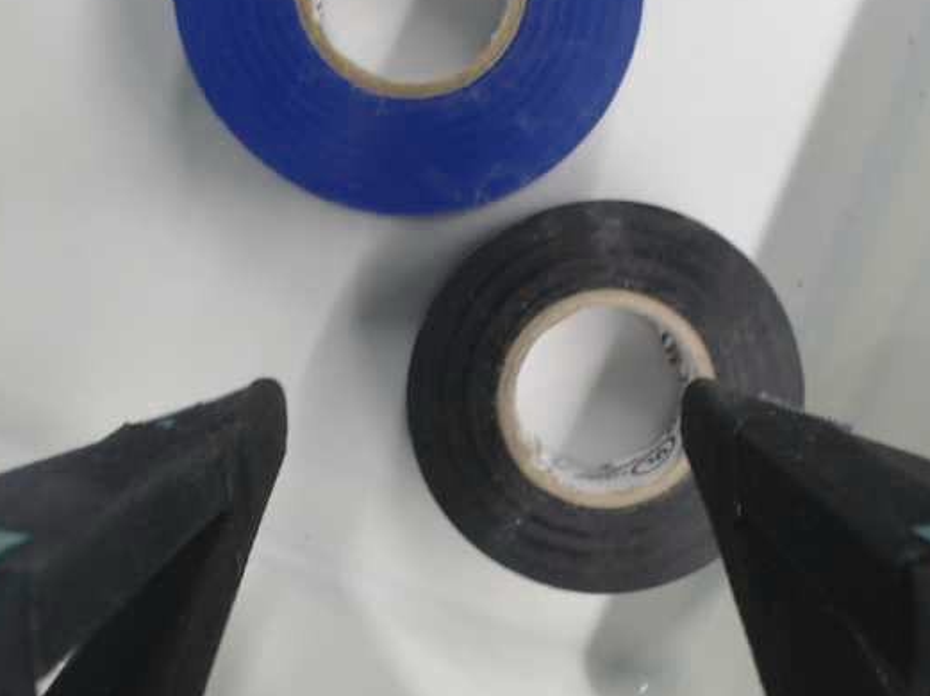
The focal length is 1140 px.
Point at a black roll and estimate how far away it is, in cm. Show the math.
Pixel: (454, 393)
Opposite edges: (497, 560), (692, 218)
Size in pixels = √((692 − 497)² + (560 − 218)²) = 394 px
Real size ≈ 6.5 cm
Distance = focal length × real size / size in pixels = 1140 × 6.5 / 394 = 18.8 cm
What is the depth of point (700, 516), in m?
0.189
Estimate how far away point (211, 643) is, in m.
0.140
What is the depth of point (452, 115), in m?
0.182
